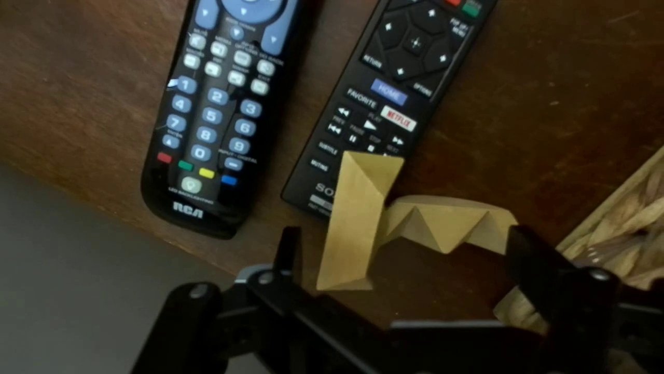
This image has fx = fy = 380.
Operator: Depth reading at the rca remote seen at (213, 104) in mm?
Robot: The camera's distance to the rca remote seen at (213, 104) comes out to 161 mm.
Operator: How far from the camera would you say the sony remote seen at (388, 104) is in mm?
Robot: The sony remote seen at (388, 104) is at a depth of 170 mm.
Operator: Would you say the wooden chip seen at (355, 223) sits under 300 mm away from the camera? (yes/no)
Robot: yes
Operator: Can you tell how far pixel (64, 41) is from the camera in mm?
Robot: The z-distance from the camera to pixel (64, 41) is 180 mm.
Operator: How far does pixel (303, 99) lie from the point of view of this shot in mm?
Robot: Looking through the camera, pixel (303, 99) is about 186 mm away.
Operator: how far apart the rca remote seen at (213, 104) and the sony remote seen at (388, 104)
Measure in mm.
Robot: The estimated distance from the sony remote seen at (388, 104) to the rca remote seen at (213, 104) is 76 mm.
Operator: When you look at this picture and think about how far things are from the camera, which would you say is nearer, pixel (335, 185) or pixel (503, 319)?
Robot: Comparing pixel (335, 185) with pixel (503, 319), the nearer to the camera is pixel (335, 185).
